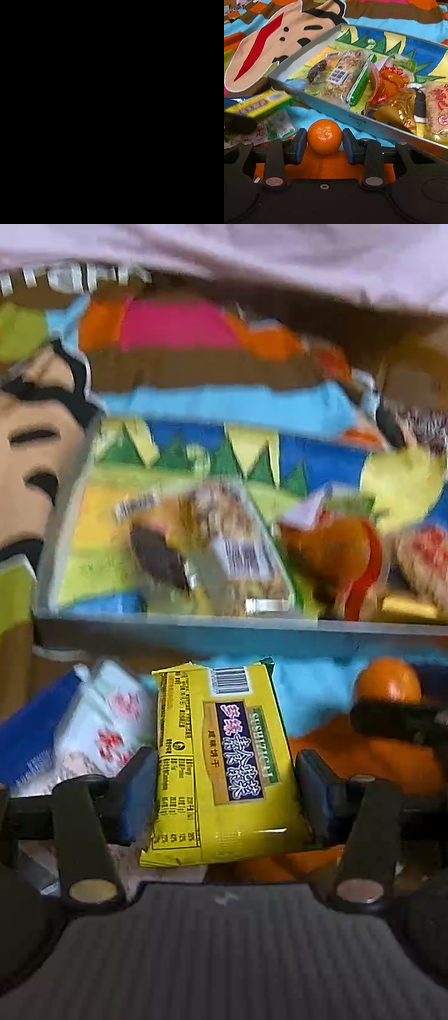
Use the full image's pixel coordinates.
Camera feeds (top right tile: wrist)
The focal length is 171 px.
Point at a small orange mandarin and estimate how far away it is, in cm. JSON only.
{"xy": [324, 136], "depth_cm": 13.1}
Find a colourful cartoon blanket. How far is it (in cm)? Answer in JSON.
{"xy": [281, 30], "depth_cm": 39.1}
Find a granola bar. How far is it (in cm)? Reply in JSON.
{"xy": [342, 76], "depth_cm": 25.1}
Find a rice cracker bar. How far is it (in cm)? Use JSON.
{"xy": [447, 114], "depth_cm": 17.7}
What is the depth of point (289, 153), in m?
0.10
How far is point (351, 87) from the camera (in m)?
0.25
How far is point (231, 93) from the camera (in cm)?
28.5
